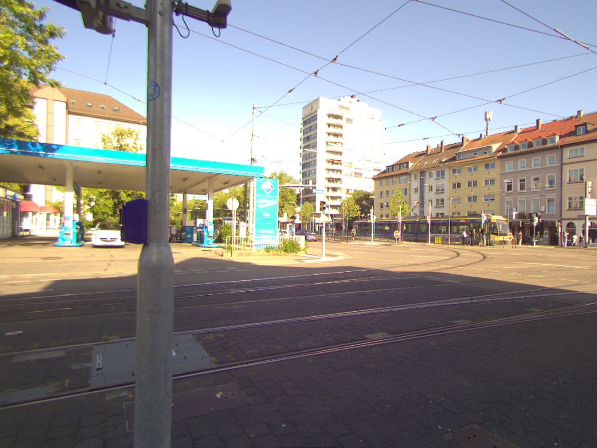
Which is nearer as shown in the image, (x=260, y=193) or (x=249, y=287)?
(x=249, y=287)

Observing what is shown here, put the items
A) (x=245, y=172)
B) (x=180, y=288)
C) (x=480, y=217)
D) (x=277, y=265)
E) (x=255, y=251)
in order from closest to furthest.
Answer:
(x=180, y=288)
(x=277, y=265)
(x=255, y=251)
(x=245, y=172)
(x=480, y=217)

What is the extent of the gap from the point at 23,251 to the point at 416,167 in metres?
72.5

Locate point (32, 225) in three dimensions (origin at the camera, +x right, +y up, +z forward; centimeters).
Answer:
(-3301, -21, 4741)

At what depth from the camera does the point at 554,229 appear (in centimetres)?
5421

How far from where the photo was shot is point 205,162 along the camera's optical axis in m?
22.7

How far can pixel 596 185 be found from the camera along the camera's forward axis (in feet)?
160

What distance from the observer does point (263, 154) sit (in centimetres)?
3065

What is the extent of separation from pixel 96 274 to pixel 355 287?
7.62 m

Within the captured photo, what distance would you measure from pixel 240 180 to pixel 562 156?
50.7 m

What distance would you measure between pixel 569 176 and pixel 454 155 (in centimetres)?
2132

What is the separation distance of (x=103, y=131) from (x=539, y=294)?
204ft

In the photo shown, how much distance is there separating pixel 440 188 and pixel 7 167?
67575 millimetres

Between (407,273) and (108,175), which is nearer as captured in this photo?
(407,273)

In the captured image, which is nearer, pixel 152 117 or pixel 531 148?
pixel 152 117

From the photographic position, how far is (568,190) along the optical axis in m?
52.1

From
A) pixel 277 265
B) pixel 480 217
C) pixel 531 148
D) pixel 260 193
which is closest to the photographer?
pixel 277 265

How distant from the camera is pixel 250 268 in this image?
40.7 ft

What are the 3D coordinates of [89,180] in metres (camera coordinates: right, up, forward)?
(-16.83, 3.40, 30.58)

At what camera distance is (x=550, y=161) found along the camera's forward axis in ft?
179

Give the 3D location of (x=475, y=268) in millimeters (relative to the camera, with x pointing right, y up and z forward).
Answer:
(6116, -1495, 12392)

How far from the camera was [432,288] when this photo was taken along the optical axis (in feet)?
27.0

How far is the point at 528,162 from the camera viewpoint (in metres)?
57.2
